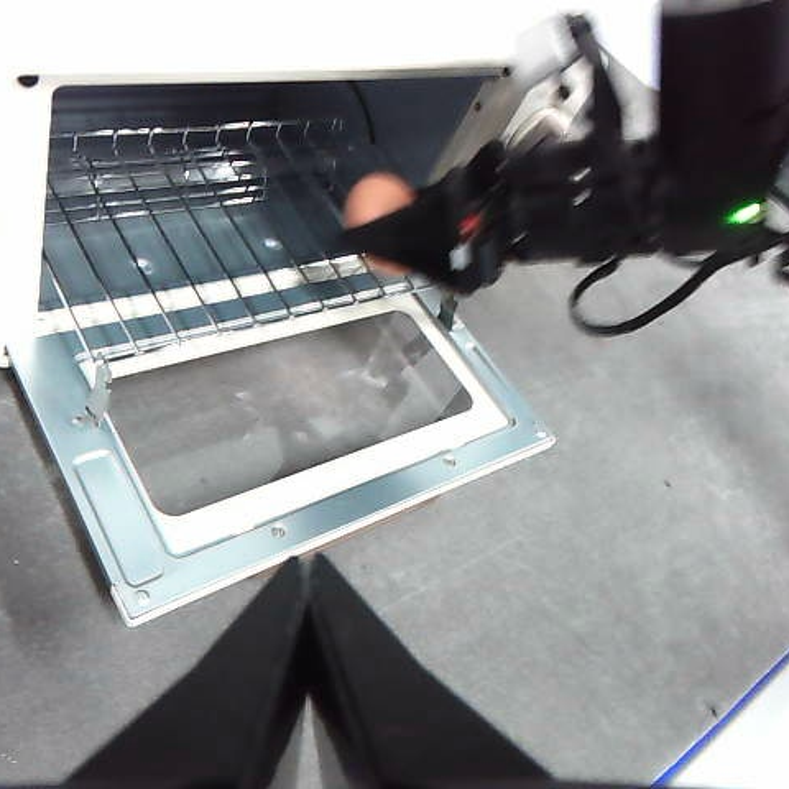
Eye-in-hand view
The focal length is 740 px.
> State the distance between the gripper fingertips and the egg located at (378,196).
33.6 cm
